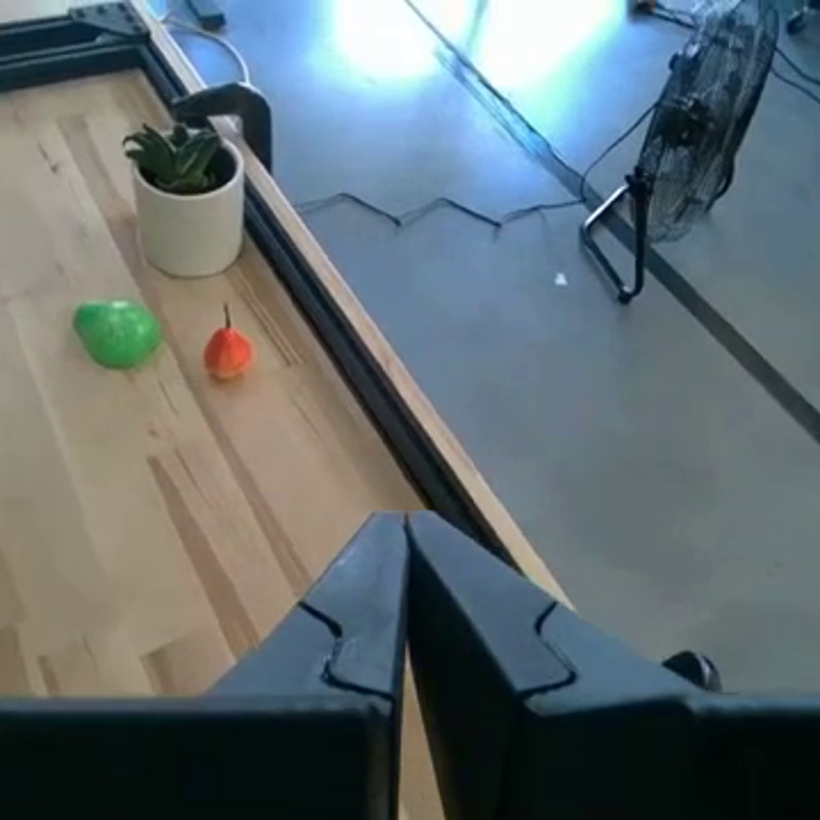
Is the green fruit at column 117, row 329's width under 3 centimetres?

No

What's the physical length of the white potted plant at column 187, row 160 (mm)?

102

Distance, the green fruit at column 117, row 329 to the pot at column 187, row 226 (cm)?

8.5

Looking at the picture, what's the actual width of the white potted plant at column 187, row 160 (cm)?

7.1

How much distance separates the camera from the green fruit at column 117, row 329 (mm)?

481

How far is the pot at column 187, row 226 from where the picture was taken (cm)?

50.0

